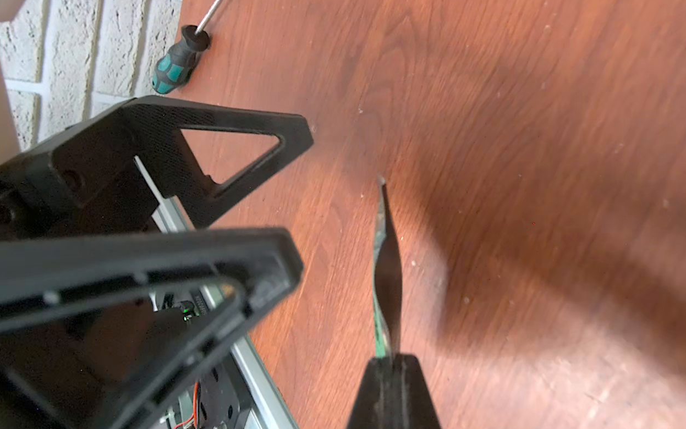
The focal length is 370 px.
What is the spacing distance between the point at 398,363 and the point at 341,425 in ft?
0.517

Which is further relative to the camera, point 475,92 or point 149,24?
point 149,24

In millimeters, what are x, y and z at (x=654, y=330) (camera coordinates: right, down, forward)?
(99, 34, 110)

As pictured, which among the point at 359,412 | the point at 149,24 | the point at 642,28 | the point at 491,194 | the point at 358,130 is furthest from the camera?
the point at 149,24

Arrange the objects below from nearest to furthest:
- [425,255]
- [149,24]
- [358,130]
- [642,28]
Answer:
[642,28] → [425,255] → [358,130] → [149,24]

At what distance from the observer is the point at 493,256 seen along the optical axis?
5.93 inches

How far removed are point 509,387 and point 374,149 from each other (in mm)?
122

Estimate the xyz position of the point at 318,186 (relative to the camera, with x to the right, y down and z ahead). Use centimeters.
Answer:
(-1.4, -1.8, 24.1)

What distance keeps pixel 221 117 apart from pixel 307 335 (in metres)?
0.140

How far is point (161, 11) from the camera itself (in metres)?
0.510

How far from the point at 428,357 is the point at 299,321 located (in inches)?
4.20

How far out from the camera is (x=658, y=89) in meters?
0.103

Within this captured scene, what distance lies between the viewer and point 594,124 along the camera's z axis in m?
0.118

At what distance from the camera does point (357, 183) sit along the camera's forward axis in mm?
213

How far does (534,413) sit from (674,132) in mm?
107

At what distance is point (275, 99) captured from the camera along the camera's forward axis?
28.3cm

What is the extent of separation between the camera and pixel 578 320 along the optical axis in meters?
0.127

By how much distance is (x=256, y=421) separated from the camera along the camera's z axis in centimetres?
30.4

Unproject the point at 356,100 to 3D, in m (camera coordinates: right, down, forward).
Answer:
(0.008, -0.062, 0.212)

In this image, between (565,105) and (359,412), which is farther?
(565,105)

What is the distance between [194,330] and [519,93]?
138 millimetres

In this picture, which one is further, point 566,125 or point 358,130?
point 358,130

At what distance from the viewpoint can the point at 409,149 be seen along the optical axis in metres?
0.183
